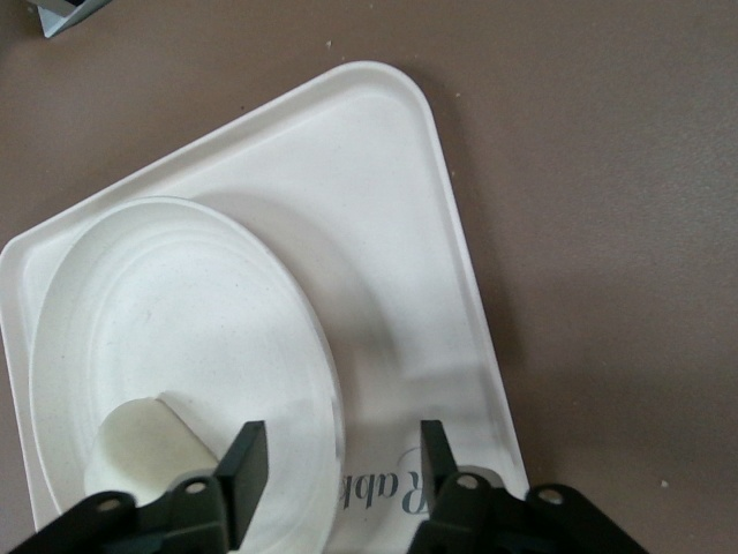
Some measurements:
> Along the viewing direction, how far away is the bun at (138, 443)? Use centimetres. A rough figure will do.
21 cm
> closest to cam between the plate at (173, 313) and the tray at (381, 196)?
the tray
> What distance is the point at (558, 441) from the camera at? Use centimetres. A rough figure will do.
16 cm
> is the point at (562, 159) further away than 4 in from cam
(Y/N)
Y
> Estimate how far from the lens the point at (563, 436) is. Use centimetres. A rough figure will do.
16 cm
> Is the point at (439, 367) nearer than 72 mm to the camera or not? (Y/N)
N
